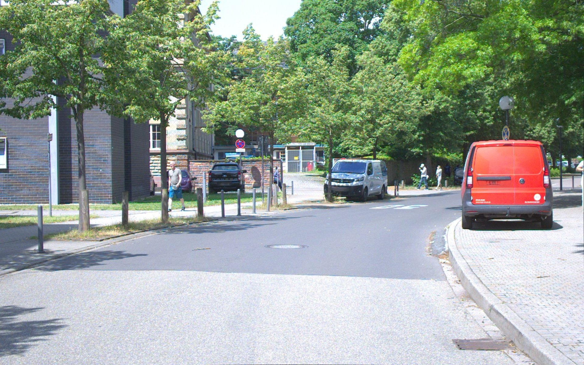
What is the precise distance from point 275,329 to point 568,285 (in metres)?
3.84

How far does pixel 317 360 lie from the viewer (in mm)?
8065

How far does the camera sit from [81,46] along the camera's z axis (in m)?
21.2

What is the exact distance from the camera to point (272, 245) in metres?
18.6

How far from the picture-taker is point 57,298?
12.1m

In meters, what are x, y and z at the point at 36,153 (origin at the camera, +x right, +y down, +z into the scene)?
(-9.88, -0.97, 40.62)

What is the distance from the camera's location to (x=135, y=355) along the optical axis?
330 inches

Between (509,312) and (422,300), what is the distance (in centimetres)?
188

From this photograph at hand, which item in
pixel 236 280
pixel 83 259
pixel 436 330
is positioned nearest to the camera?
pixel 436 330

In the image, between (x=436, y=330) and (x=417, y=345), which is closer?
(x=417, y=345)

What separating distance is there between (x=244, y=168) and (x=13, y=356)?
4682cm

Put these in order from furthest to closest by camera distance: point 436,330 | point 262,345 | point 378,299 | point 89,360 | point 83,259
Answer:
point 83,259
point 378,299
point 436,330
point 262,345
point 89,360

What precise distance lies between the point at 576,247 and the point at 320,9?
65.1 m

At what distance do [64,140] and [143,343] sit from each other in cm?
3217

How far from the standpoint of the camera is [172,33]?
22.1 m

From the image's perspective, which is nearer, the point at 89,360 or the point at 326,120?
the point at 89,360

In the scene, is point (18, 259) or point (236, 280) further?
point (18, 259)

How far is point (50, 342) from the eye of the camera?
29.3 feet

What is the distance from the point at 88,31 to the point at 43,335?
12.1 m

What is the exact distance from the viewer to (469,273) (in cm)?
1331

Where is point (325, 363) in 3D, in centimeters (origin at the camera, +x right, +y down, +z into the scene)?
(27, 140, 796)

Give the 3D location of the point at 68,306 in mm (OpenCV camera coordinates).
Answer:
(-2426, 1388, 11438)

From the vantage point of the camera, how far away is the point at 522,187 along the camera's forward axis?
20340 millimetres
